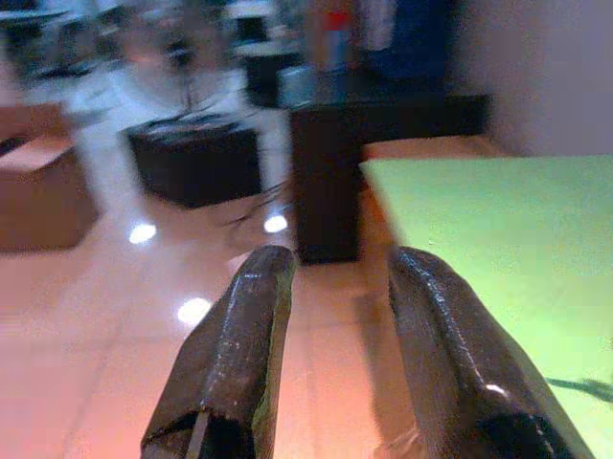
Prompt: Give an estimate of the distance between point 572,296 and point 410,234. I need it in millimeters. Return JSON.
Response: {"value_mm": 163}

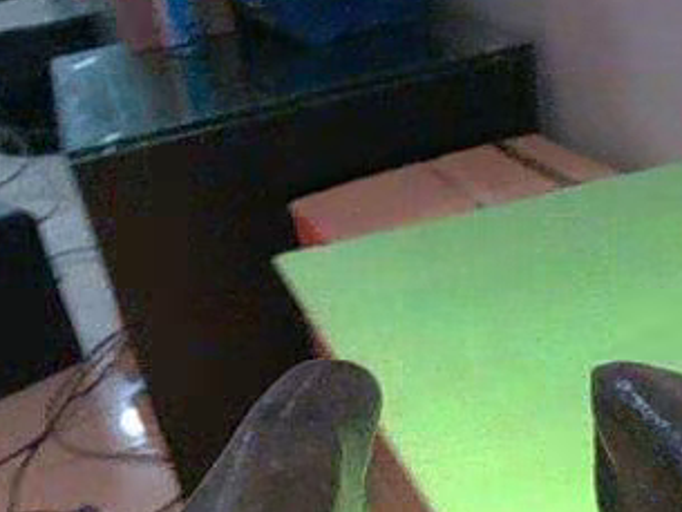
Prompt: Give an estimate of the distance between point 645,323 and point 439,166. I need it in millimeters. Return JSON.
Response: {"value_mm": 492}

